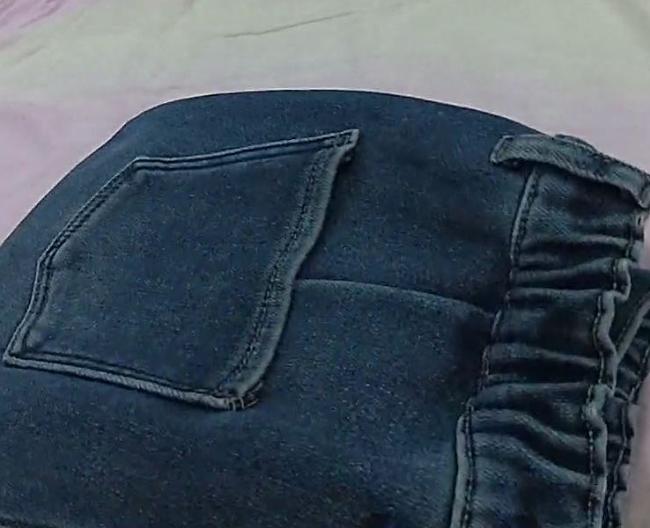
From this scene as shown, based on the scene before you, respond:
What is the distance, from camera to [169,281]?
0.214m

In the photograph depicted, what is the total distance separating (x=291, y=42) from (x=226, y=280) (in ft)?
1.148

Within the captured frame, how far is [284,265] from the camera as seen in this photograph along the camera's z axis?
201 millimetres

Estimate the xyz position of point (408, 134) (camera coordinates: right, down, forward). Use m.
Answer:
(0.028, -0.046, 0.226)

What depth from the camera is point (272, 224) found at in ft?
0.711

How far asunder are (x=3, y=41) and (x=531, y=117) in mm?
756

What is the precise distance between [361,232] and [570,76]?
257 millimetres

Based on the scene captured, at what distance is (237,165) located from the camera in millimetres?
248

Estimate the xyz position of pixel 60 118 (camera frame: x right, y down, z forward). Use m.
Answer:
(-0.235, -0.133, 0.532)

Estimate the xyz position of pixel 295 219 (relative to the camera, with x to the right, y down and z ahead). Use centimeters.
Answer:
(-1.0, -1.5, 21.4)

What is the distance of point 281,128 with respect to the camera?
0.254 m

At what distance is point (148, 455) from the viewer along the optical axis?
0.163 metres

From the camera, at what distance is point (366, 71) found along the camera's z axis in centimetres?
43.6

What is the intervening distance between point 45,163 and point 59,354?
324 mm

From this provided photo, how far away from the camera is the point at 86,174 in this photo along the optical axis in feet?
0.931

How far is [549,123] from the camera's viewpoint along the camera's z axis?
0.351m

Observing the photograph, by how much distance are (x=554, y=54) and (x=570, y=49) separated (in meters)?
0.013
